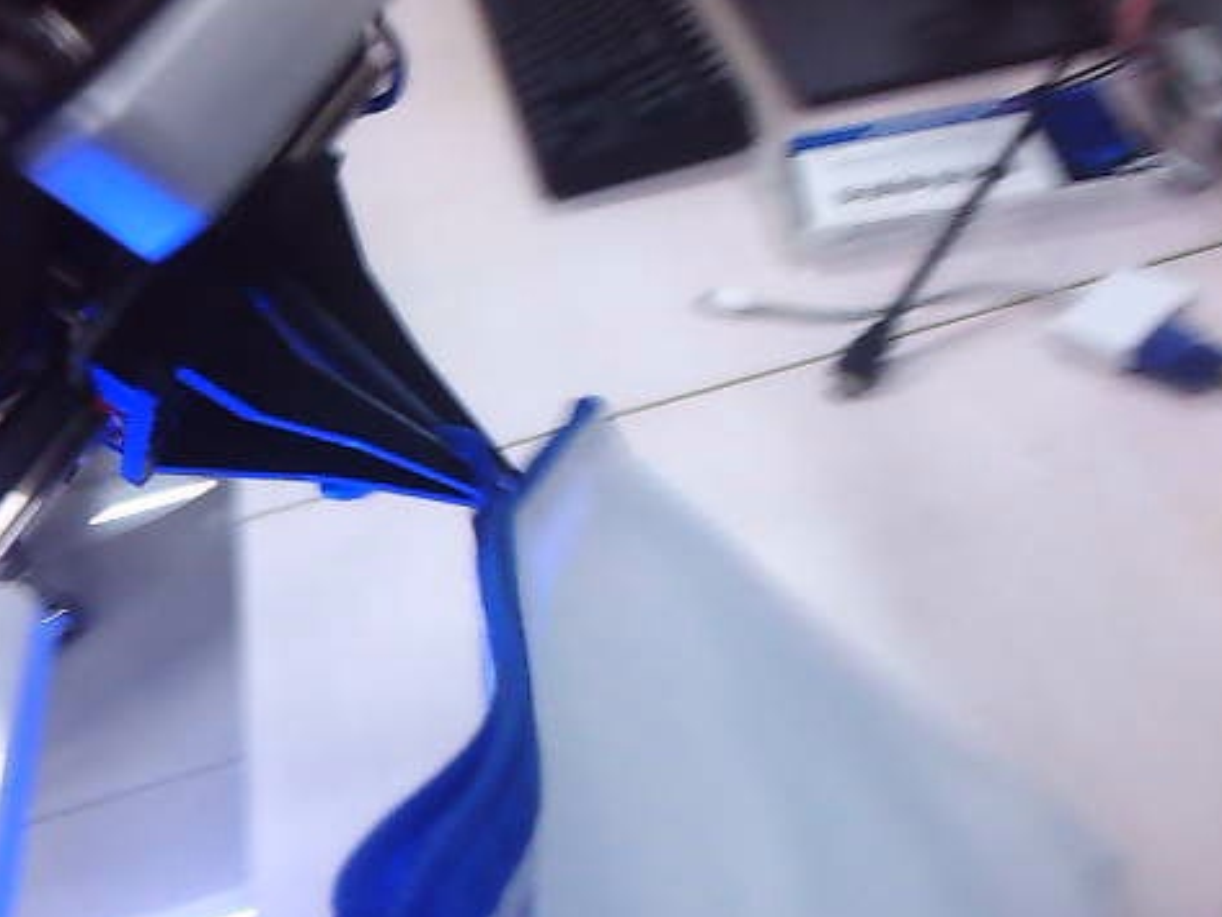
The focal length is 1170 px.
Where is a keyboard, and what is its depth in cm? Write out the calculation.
Position in the image: (626, 89)
Endpoints: (509, 79), (694, 15)
Size in the image = sqrt((694 - 509)^2 + (79 - 15)^2) = 196 px
True size ≈ 12.8 cm
Distance from the camera = focal length * true size / size in the image = 1170 * 12.8 / 196 = 76.4 cm
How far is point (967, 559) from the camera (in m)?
0.491
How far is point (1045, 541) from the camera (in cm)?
49.2
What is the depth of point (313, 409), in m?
0.253
